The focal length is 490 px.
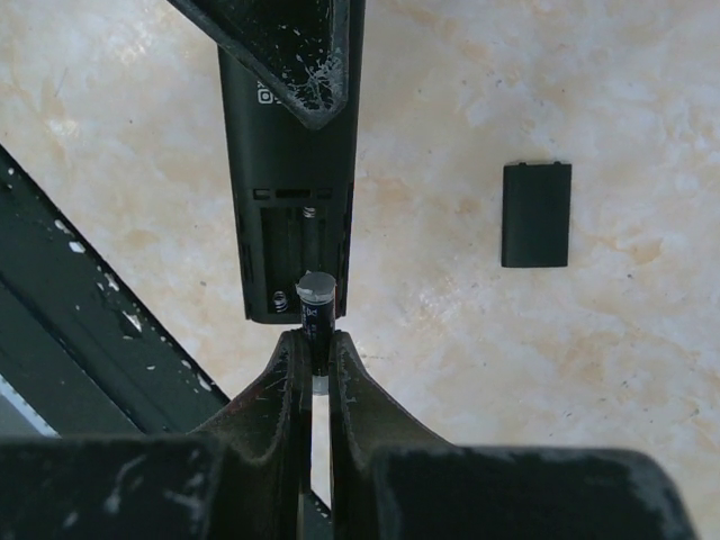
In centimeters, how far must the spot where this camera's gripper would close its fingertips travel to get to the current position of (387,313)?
17.6

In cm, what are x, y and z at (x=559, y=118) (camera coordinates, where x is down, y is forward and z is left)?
(-8.9, 29.1, -11.7)

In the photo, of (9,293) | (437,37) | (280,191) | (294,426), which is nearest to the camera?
(294,426)

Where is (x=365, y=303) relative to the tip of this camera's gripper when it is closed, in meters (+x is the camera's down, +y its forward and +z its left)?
(0.000, 0.172, -0.015)

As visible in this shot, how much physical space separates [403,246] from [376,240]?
0.058 ft

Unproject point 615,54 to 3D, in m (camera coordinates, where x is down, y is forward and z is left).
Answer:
(-0.122, 0.282, -0.145)

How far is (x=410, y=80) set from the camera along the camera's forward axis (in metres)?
0.287

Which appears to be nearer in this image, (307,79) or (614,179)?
(307,79)

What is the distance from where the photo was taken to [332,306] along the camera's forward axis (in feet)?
0.451

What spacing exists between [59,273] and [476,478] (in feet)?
1.172

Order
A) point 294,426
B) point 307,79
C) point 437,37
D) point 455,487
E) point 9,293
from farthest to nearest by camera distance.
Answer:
1. point 9,293
2. point 437,37
3. point 307,79
4. point 294,426
5. point 455,487

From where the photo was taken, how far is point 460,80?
11.29 inches

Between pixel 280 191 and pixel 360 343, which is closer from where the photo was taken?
pixel 280 191

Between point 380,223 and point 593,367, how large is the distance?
17.0cm

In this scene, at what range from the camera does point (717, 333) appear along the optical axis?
319mm

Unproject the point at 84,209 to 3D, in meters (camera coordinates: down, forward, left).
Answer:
(-0.040, 0.310, 0.182)

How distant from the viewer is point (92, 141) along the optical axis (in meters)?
0.300

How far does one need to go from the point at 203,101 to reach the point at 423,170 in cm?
14.1

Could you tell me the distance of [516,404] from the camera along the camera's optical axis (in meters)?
0.335

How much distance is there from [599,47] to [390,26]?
118 mm

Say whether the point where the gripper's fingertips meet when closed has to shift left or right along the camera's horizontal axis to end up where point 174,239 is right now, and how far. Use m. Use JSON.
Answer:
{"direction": "left", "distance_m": 0.110}

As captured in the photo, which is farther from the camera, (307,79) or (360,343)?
(360,343)

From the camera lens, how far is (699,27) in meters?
0.278

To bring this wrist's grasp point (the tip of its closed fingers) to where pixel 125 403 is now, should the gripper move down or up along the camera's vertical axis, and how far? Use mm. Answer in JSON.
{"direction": "down", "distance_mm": 74}

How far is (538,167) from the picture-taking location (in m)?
0.292

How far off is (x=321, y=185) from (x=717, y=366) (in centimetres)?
31.1

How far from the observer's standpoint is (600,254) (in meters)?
0.309
